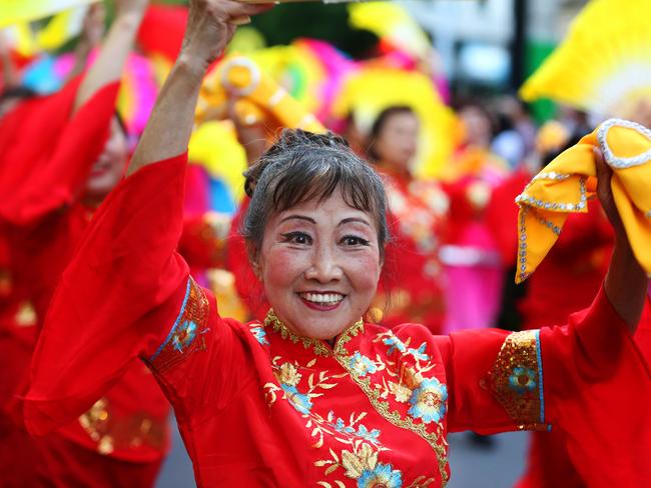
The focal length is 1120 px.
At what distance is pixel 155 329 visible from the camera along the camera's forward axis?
210 cm

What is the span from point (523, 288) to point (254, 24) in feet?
39.0

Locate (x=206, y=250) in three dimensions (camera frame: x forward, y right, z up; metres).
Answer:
(4.20, -0.44, -0.02)

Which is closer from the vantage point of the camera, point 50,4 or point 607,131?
point 607,131

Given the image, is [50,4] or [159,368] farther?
[50,4]

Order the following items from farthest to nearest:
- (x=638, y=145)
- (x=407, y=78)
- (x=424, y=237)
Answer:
1. (x=407, y=78)
2. (x=424, y=237)
3. (x=638, y=145)

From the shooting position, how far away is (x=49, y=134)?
3605mm

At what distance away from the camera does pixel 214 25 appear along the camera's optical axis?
2.07m

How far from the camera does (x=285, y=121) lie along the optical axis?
141 inches

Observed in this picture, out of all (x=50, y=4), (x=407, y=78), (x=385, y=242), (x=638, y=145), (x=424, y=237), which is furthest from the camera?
(x=407, y=78)

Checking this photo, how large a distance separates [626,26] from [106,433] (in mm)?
2348

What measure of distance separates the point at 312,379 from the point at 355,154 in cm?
51

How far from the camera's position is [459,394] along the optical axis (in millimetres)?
2412

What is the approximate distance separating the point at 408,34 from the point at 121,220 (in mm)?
7732

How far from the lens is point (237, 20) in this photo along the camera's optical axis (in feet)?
6.87

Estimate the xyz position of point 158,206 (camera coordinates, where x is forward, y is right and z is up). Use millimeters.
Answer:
(2039, -302, 68)

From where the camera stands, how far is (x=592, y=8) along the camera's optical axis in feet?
13.9

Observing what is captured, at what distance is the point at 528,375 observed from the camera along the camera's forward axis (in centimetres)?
239

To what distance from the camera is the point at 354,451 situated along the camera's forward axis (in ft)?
7.07

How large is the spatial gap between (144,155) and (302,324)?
477mm

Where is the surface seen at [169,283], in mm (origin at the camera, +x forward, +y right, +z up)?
(2086, -289, -73)

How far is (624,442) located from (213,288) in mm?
3111

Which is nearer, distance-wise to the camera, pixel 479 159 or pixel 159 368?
pixel 159 368
